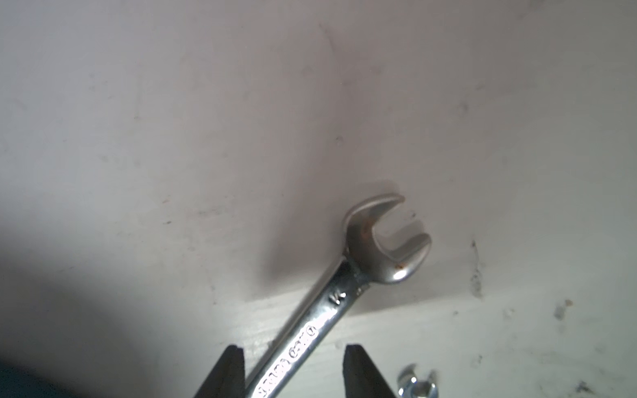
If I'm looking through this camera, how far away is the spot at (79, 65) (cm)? approx. 9.2 cm
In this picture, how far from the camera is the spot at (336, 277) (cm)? approx. 10.9 cm
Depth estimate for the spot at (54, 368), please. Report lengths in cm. approx. 12.1 cm
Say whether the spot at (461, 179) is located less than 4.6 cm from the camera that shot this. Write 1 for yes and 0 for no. 0
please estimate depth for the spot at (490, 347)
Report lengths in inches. approx. 4.5 in
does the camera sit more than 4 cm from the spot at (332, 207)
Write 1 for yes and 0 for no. 1
